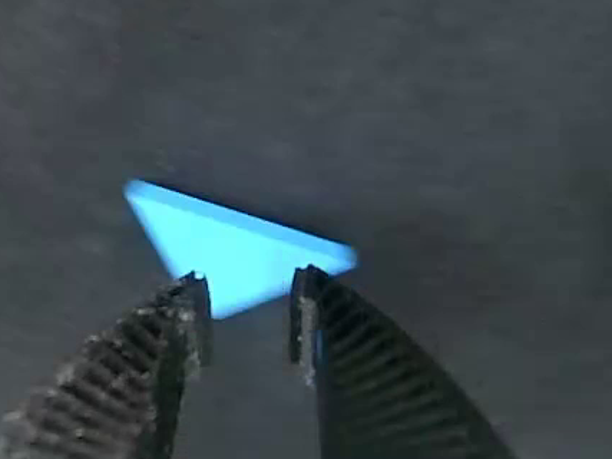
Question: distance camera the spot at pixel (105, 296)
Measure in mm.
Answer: Maybe 151mm.

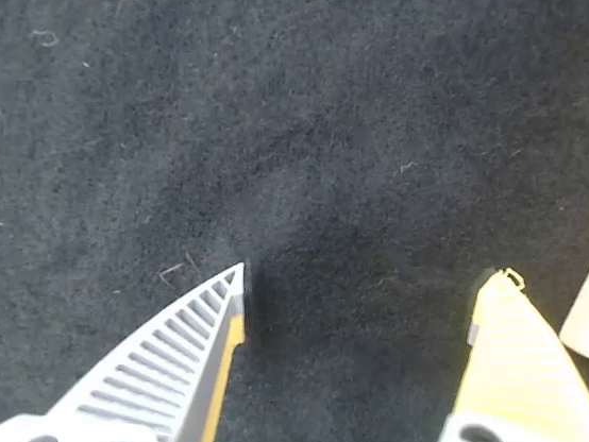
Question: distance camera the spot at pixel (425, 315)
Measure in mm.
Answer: Maybe 128mm.

